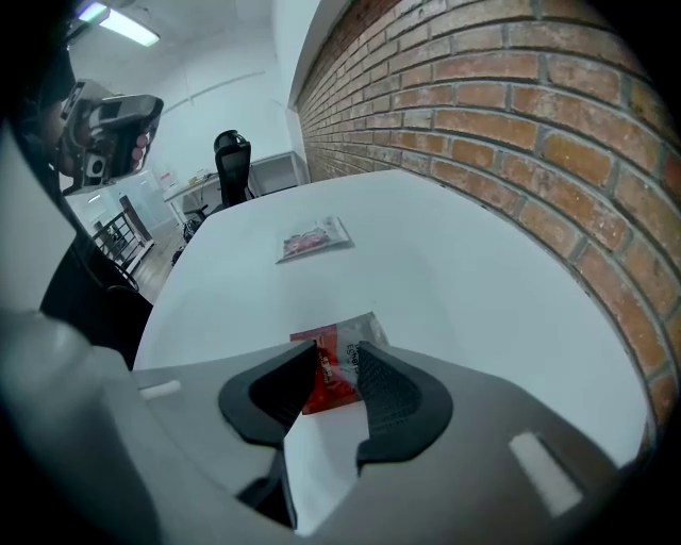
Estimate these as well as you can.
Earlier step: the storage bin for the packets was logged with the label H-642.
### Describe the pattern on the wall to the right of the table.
It has rows of reddish-brown bricks separated by greyish mortar lines.

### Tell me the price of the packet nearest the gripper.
Can't tell from the photo

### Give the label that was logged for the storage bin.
H-642

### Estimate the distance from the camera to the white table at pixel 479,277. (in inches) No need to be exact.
5

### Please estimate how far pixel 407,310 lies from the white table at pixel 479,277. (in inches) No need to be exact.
4

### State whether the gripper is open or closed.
Open, at least partly

